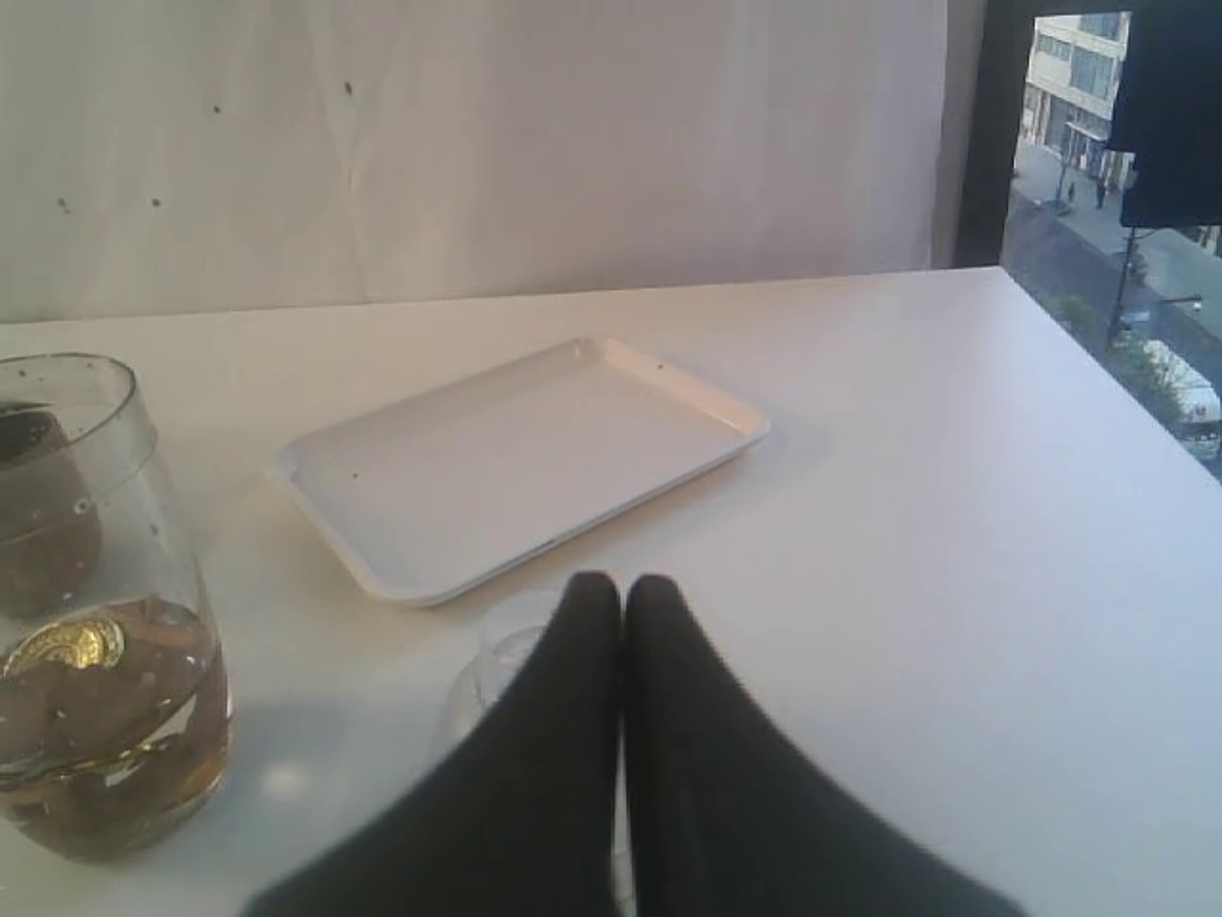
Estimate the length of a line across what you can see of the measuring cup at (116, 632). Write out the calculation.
True size: about 16.3 cm
Edges: (116, 362), (116, 858)
Size in pixels = 858 - 362 = 496 px
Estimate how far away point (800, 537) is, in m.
0.444
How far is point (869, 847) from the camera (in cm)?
6.4
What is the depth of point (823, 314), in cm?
67.7
